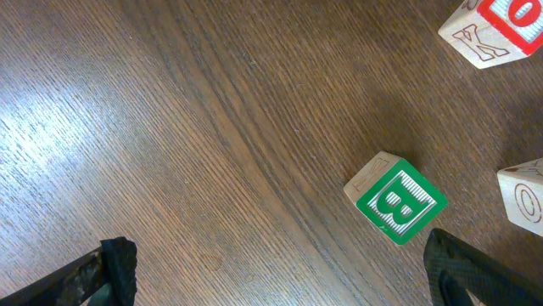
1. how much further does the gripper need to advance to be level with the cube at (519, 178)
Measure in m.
0.044 metres
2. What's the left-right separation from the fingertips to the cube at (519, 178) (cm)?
right 12.1 centimetres
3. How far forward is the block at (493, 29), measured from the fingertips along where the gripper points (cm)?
5.6 centimetres
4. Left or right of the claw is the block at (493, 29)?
right
